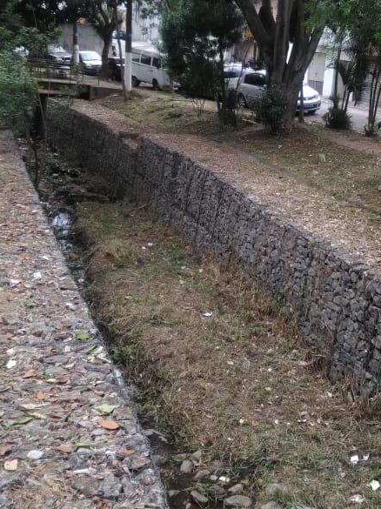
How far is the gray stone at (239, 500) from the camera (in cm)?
511.3
